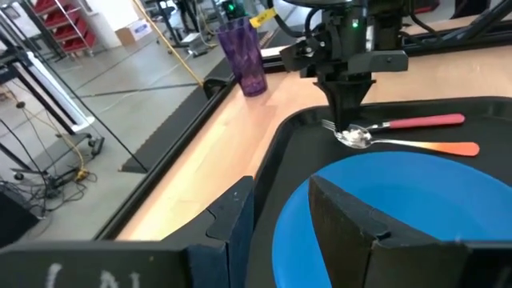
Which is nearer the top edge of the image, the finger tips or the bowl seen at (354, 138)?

The bowl seen at (354, 138).

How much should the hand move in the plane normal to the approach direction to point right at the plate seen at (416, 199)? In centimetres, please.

Right 16.8 cm, down 10.0 cm.

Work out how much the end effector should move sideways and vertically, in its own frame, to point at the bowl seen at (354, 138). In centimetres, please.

Right 13.4 cm, down 6.5 cm.

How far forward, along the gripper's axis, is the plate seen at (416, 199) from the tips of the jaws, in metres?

0.156 m.

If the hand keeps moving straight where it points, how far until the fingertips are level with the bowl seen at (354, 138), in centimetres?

27.4 cm.

